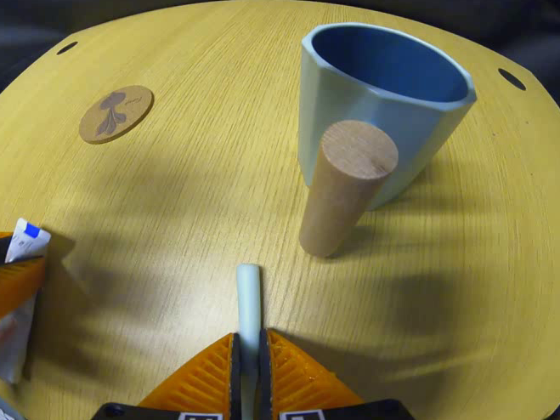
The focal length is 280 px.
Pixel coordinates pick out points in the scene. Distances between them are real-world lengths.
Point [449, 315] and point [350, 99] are 15.4 cm apart.
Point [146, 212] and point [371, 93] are 15.9 cm apart.
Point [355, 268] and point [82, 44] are 63.2 cm apart.
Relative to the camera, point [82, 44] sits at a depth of 34.2 cm.
